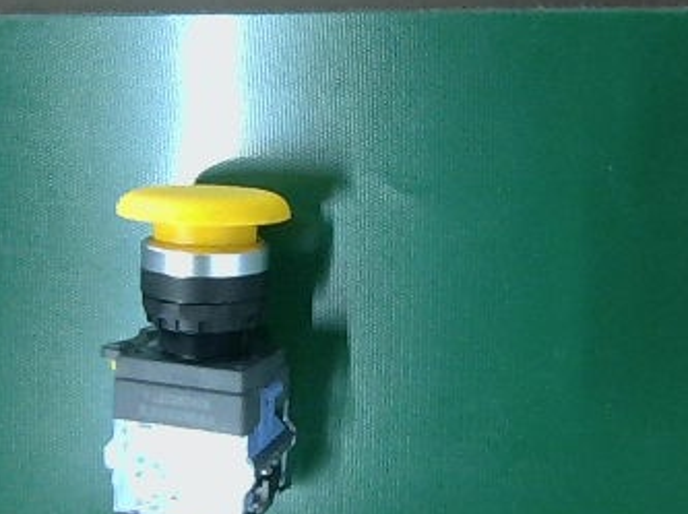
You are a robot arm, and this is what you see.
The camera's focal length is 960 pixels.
What's the span of the yellow-capped button along its longest direction? (Unit: inches) -> Around 1.4 inches long.
Planning a pinch grasp on the yellow-capped button: how wide is it? (Unit: inches) -> Roughly 0.6 inches.
